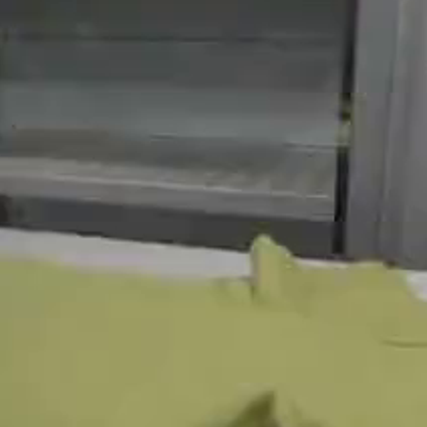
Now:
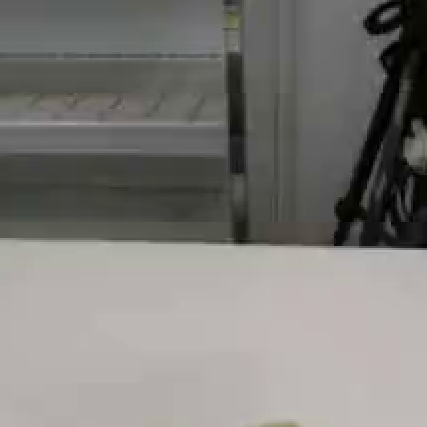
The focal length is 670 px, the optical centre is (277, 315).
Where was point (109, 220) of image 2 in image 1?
hidden
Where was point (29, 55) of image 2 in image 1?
[189, 138]
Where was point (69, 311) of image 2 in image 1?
[214, 284]
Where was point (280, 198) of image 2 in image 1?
hidden
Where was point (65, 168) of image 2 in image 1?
[204, 228]
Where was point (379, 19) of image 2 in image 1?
out of view
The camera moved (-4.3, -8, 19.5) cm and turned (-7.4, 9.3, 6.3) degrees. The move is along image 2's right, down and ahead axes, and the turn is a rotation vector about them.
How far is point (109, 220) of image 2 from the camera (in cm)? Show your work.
Same point in image 1: hidden, so can't triangulate
Depth ≈ 123.6 cm
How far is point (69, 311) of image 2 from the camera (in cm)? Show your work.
Same point in image 1: (214, 284)
Lens distortion: small
Without the rotation = (214, 284) rotated by (7.4, -9.3, -6.3) degrees = (92, 208)
Shift in y = 208 - 311 = -103 px
Pixels from centre = 208 - 315 = -107 px
Depth = (focal length · move down - pixels from centre · move ahead) / shift = (670 · (-8) - (-107) · 19.5) / (-103) = (-5360 - (-2086.5)) / (-103) = -3273.5 / (-103) = 31.8 cm
